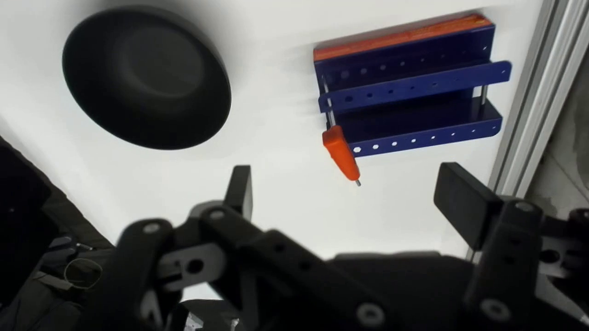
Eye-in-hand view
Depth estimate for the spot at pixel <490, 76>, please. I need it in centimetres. 31.1
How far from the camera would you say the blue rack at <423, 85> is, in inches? 12.7
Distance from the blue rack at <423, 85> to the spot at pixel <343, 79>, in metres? 0.078
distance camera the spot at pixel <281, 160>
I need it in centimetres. 44.8
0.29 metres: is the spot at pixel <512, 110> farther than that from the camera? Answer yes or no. Yes
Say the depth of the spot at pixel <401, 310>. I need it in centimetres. 7.6
